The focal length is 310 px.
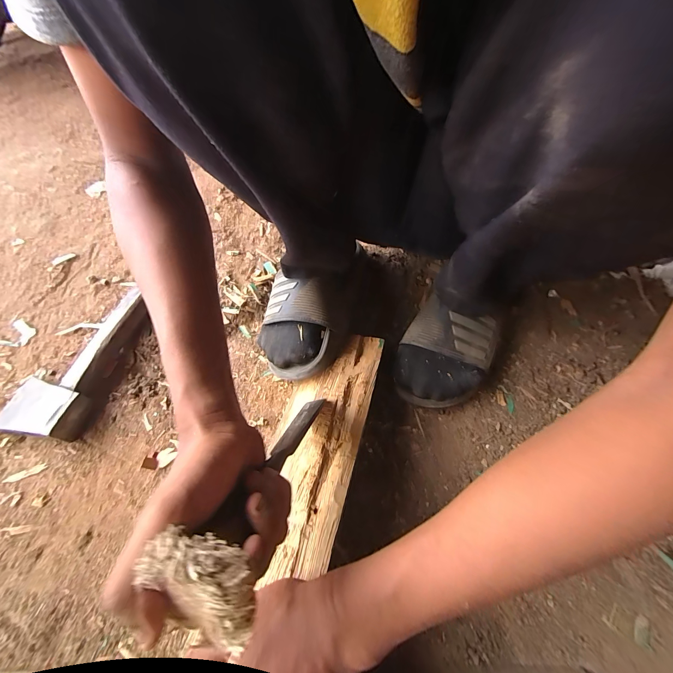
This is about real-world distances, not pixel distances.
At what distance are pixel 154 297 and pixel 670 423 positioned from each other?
0.304 meters

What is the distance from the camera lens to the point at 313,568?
24.3 cm

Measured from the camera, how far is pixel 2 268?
523mm

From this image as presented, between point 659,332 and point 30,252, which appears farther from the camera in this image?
point 30,252

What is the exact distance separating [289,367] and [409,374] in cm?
14.3

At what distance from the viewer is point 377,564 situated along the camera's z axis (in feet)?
0.645

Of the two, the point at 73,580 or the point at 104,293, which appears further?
the point at 104,293

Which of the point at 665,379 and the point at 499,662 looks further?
the point at 499,662

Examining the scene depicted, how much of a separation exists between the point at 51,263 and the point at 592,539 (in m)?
0.751

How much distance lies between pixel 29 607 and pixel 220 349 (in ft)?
0.990

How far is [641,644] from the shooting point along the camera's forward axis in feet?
0.824

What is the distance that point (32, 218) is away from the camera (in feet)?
1.969

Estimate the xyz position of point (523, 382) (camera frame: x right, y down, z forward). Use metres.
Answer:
(0.237, 0.058, 0.388)

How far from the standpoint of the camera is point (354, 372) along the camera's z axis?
35.4 cm

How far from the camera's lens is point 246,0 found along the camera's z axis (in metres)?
0.111

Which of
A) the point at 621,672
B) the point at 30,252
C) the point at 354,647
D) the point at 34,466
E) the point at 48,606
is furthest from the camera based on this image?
the point at 30,252

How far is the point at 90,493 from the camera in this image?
0.329 metres

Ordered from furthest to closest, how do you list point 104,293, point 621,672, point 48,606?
point 104,293 > point 48,606 > point 621,672

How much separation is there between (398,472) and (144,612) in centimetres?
25.4

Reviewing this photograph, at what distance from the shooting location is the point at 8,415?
36.8 centimetres

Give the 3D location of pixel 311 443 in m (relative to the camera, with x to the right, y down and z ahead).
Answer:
(-0.025, 0.106, 0.303)

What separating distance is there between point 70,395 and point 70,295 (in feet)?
0.709

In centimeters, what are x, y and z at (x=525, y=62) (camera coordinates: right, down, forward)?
(5.7, -8.3, 9.2)
